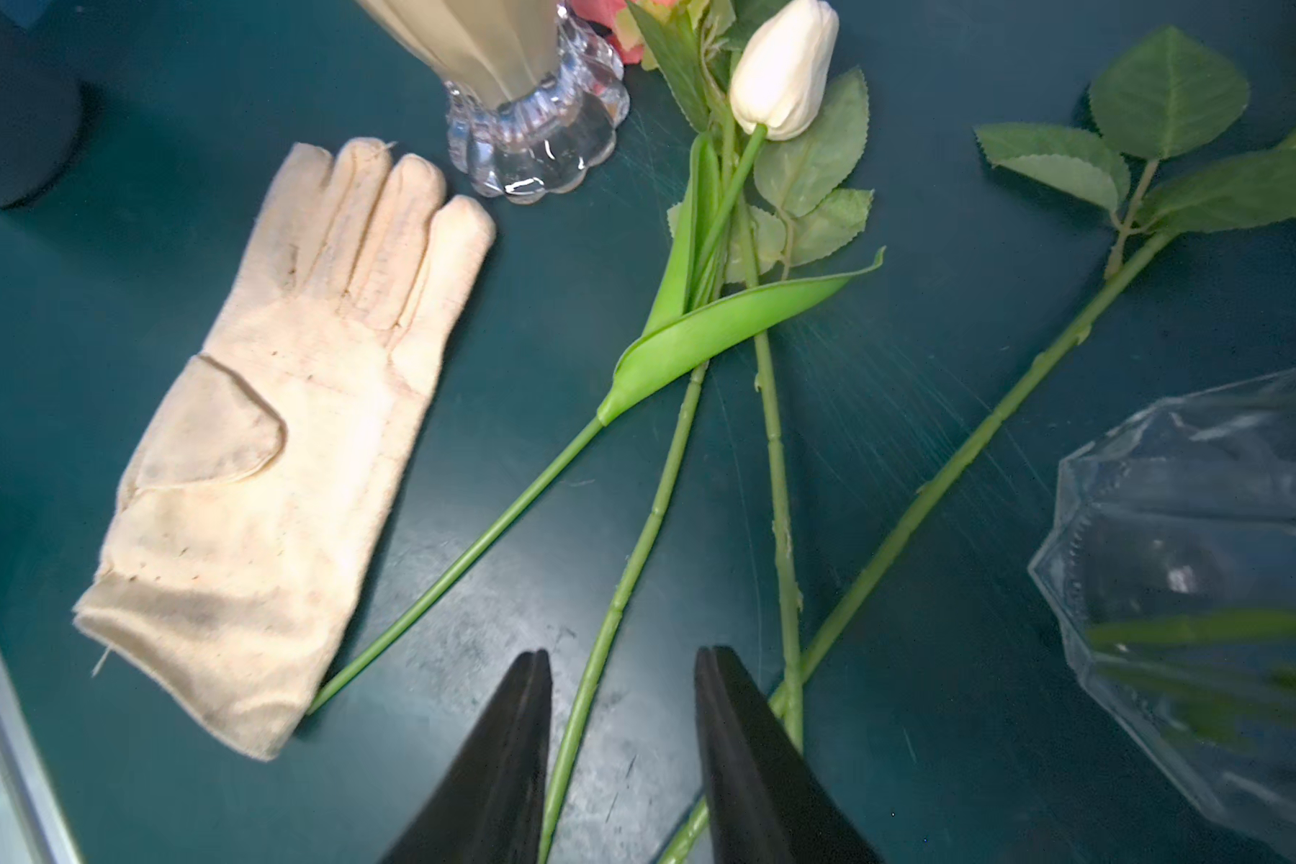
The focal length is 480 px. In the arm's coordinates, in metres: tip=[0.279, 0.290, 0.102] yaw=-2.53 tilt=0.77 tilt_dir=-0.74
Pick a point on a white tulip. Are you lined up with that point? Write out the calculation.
White tulip: pixel (783, 66)
Spot straight below the gripper: (666, 629)
Error right in the image ≈ 0.053 m
Error up in the image ≈ 0.186 m
Image right, in the arm's axes = (cos(yaw), sin(yaw)) = (cos(-2.53), sin(-2.53)) = (-0.819, -0.574)
Image up, in the arm's axes = (-sin(yaw), cos(yaw)) = (0.574, -0.819)
Move = error right · image right + error up · image up = 0.053 · (-0.819, -0.574) + 0.186 · (0.574, -0.819) = (0.063, -0.183) m
New position = tip + move = (0.279, 0.290) + (0.063, -0.183) = (0.342, 0.107) m
Distance to move = √(0.063² + (-0.183)²) = 0.194 m
Lined up (within 0.02 m)? 0.194 ≥ 0.02, so no
